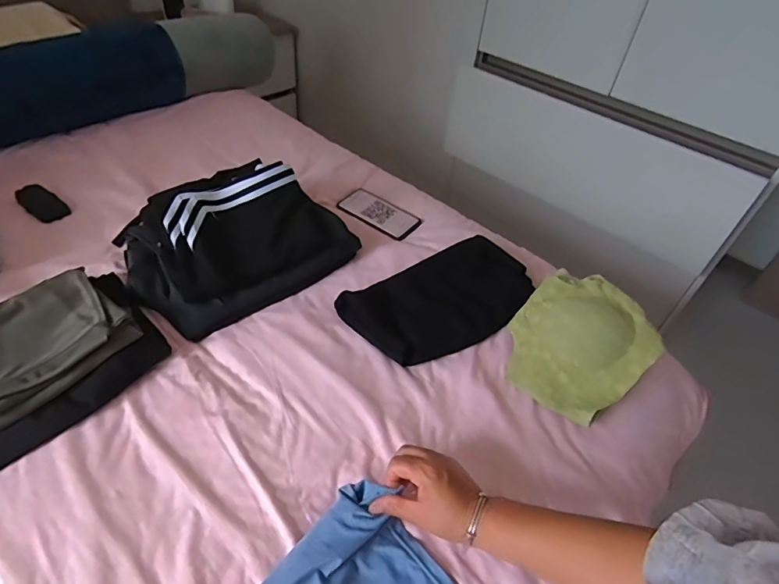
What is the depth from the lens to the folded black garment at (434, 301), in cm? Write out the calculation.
Opposite edges: (362, 337), (526, 268)
True span across the view ≈ 28.1 cm
Span in the image = √((526 − 362)² + (337 − 268)²) = 178 px
Focal length ≈ 470 px
Depth = focal length × true span / span in the image = 470 × 28.1 / 178 = 74.2 cm
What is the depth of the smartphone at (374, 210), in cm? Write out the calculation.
Opposite edges: (345, 196), (412, 231)
True span across the view ≈ 15.2 cm
Span in the image = √((412 − 345)² + (231 − 196)²) = 76 px
Depth = focal length × true span / span in the image = 470 × 15.2 / 76 = 94.0 cm
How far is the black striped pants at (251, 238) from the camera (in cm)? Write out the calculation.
Opposite edges: (129, 293), (316, 202)
True span across the view ≈ 33.6 cm
Span in the image = √((316 − 129)² + (293 − 202)²) = 208 px
Depth = focal length × true span / span in the image = 470 × 33.6 / 208 = 75.9 cm
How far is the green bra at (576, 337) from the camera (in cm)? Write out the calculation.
Opposite edges: (625, 293), (537, 402)
True span across the view ≈ 20.3 cm
Span in the image = √((625 − 537)² + (402 − 293)²) = 140 px
Depth = focal length × true span / span in the image = 470 × 20.3 / 140 = 68.2 cm
